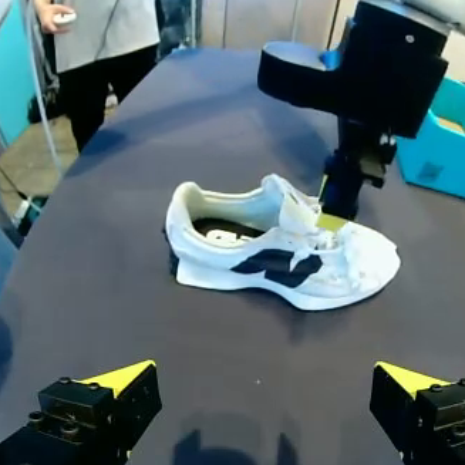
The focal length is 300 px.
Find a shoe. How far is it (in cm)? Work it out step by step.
Location: (300, 258)
Opposite edges: (272, 290), (294, 188)
Span in the image = √((294 - 272)² + (290 - 188)²) = 104 px
Physical span ≈ 12.0 cm
Distance = focal length · physical span / span in the image = 300 · 12.0 / 104 = 34.6 cm
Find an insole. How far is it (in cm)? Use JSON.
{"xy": [222, 232], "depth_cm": 36.2}
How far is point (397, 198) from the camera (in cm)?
49.4
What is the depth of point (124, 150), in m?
0.498
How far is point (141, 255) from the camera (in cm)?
38.3
